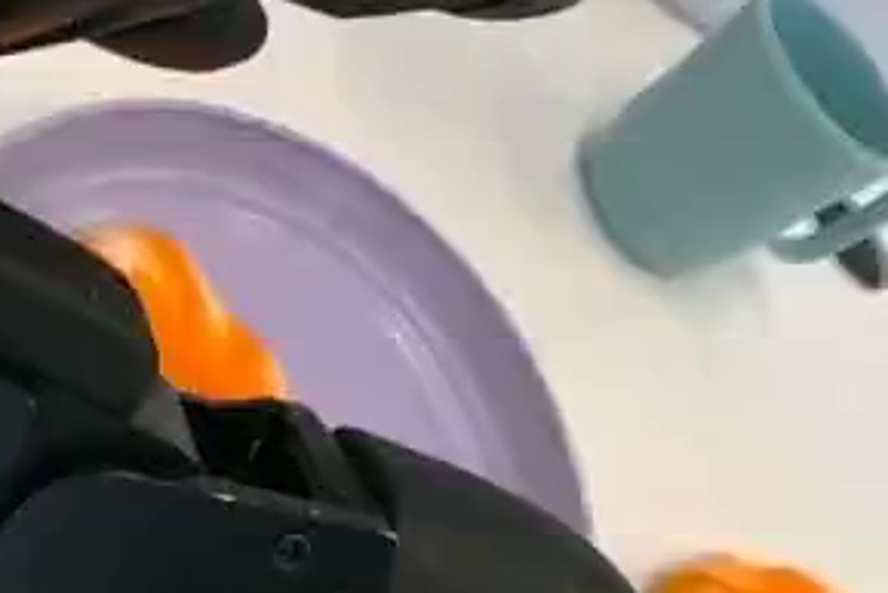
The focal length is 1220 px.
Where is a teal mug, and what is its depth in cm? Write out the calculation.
Position in the image: (772, 130)
Edge pixels: (638, 263), (874, 66)
Size in pixels = sqrt((874 - 638)^2 + (263 - 66)^2) = 307 px
True size ≈ 11.1 cm
Depth = focal length * true size / size in pixels = 1220 * 11.1 / 307 = 44.1 cm
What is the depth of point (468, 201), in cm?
42.0
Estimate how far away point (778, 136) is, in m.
0.404
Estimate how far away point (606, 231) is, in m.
0.463
